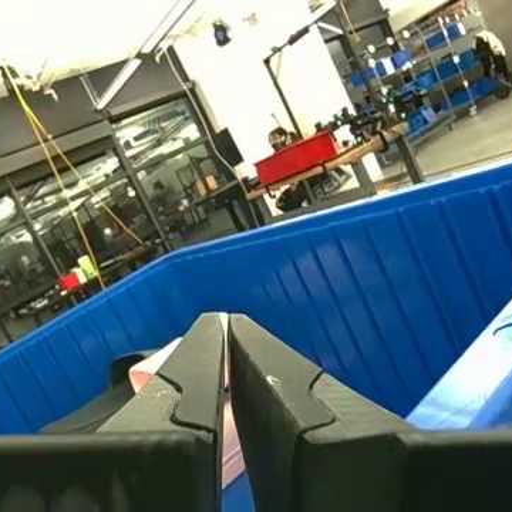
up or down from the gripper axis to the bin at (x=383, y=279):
down
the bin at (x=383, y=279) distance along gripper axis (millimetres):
233
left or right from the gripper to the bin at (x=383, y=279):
right
